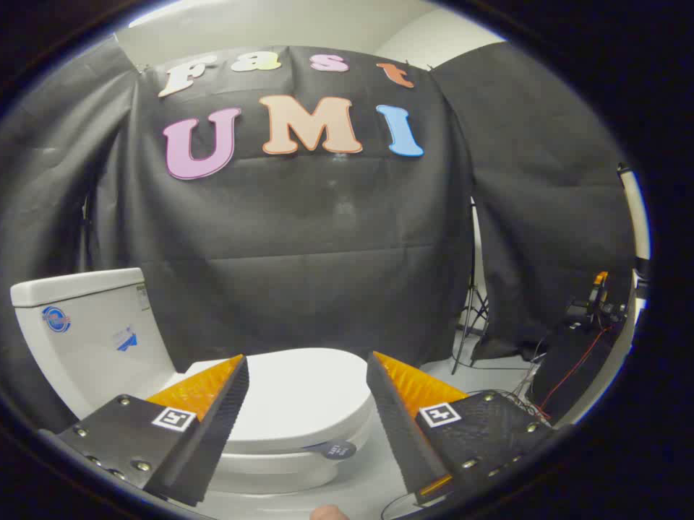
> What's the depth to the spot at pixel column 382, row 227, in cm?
79.1 cm.
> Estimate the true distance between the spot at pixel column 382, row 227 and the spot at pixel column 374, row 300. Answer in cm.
27.7 cm.
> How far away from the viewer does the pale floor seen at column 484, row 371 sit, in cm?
86.0 cm.
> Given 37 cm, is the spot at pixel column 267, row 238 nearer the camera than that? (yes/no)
No.
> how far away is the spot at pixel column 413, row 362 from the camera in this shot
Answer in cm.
84.9 cm.
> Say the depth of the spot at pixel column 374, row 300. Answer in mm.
770 mm.
